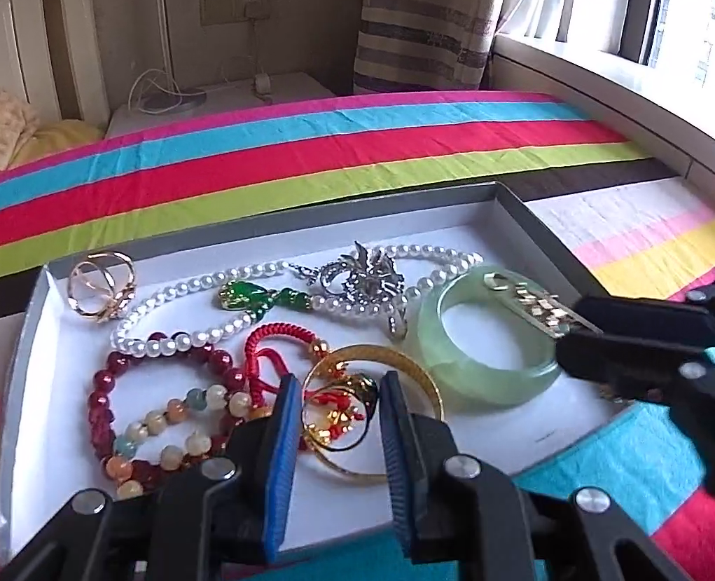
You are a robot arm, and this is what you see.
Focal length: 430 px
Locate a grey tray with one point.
17,381

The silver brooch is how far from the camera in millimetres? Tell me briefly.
The silver brooch sits about 217 mm away.

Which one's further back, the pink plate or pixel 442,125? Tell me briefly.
The camera can't see the pink plate from here.

